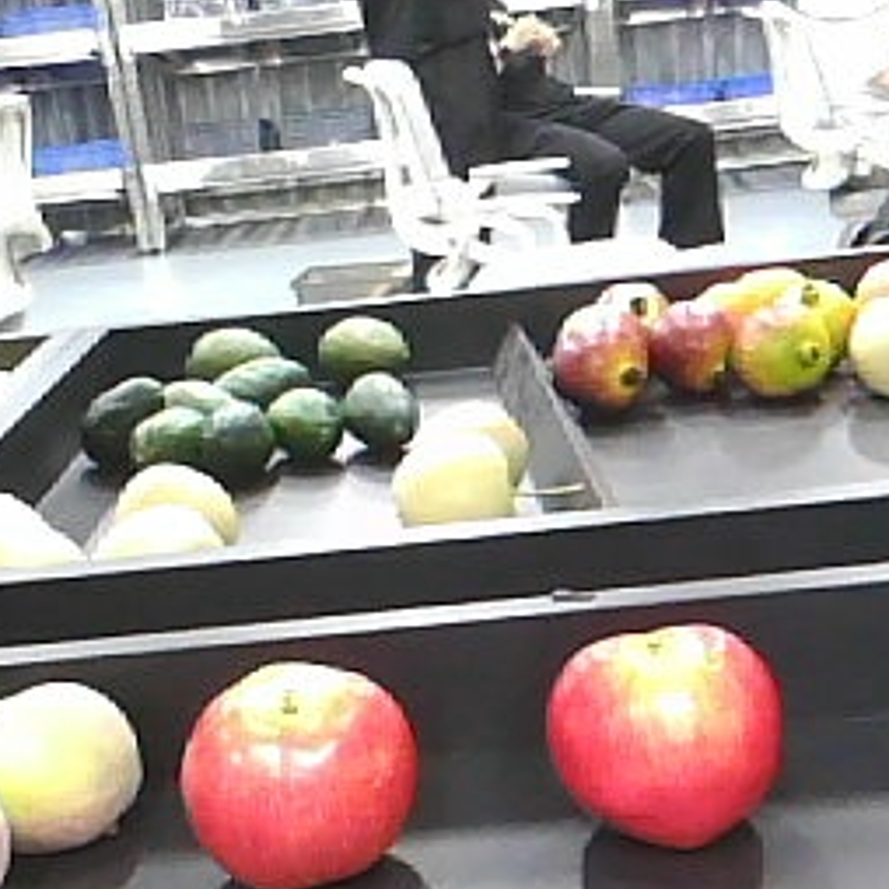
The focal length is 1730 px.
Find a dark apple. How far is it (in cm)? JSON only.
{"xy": [670, 712], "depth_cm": 68.9}
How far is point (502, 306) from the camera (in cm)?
156.1
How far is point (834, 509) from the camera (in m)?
0.90
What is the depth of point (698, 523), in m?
0.90
